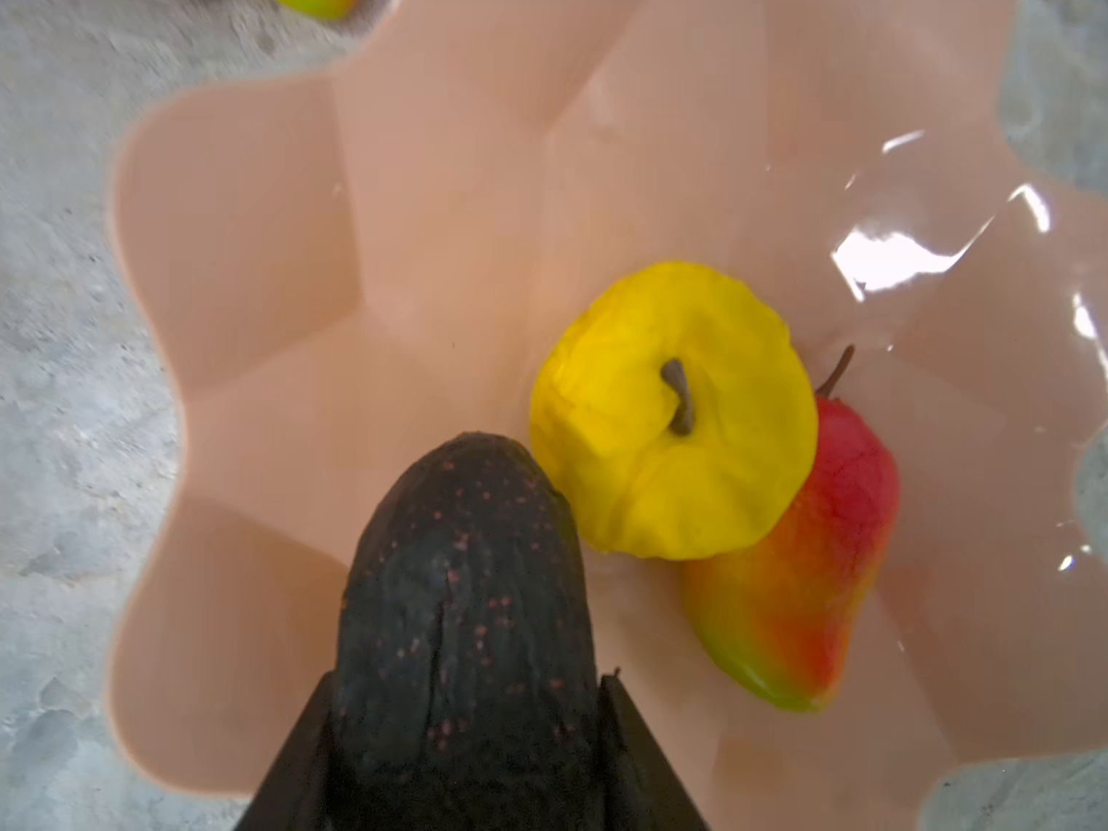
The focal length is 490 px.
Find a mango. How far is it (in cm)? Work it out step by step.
Pixel: (803, 586)
Endpoints: (726, 672), (892, 456)
Size in the image = sqrt((892 - 726)^2 + (672 - 456)^2) = 272 px
Real size ≈ 7.7 cm
Distance = focal length * real size / size in the image = 490 * 7.7 / 272 = 13.9 cm
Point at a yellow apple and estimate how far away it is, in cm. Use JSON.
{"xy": [673, 411], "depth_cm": 12.5}
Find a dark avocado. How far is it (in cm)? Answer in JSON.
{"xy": [462, 600], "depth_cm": 7.6}
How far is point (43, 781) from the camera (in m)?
0.159
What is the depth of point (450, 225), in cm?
14.4
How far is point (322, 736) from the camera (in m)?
0.076
